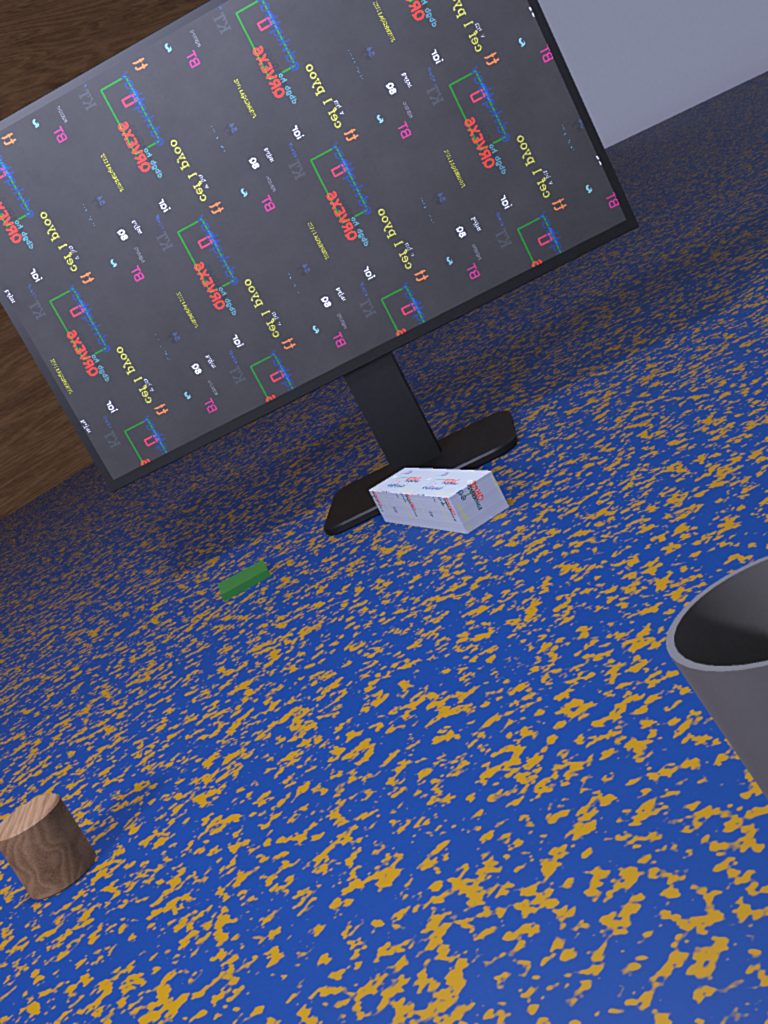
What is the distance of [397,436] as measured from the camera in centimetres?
131.8

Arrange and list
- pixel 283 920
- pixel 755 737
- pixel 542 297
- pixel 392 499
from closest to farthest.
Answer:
1. pixel 755 737
2. pixel 283 920
3. pixel 392 499
4. pixel 542 297

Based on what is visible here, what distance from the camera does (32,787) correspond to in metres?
0.98

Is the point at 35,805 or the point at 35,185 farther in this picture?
the point at 35,185

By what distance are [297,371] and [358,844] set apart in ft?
2.43

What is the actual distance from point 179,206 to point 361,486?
13.96 inches

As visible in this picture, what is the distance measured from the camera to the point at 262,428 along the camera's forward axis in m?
2.33

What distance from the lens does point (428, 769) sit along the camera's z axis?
66.8cm

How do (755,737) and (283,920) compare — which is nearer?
(755,737)

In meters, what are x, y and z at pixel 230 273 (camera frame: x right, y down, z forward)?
(-0.157, -0.245, 1.270)

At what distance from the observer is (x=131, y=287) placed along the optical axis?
127.8cm

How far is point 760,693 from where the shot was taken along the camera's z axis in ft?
1.30

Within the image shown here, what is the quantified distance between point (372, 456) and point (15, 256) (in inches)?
19.59

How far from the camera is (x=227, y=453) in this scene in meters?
2.24

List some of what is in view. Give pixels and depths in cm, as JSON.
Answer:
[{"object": "monitor", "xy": [291, 218], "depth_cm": 125.2}, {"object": "tile", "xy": [244, 580], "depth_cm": 124.1}]

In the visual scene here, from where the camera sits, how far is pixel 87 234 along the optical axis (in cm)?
126.6

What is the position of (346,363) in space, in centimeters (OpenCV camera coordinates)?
(-3.9, -15.5, 129.0)

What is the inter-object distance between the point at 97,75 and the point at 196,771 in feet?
2.41
